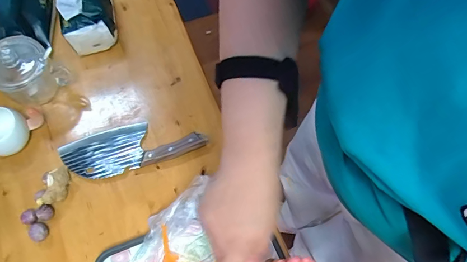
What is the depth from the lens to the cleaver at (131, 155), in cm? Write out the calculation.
Opposite edges: (69, 170), (201, 133)
Real size across the line of sight ≈ 24.2 cm
Size in the image = sqrt((201 - 69)^2 + (170 - 133)^2) = 137 px
Focal length ≈ 340 px
Depth = focal length * real size / size in the image = 340 * 24.2 / 137 = 60.1 cm
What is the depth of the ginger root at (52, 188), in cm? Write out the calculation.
Opposite edges: (63, 165), (47, 204)
Real size across the line of sight ≈ 7.2 cm
Size in the image = sqrt((63 - 47)^2 + (204 - 165)^2) = 42 px
Depth = focal length * real size / size in the image = 340 * 7.2 / 42 = 58.3 cm
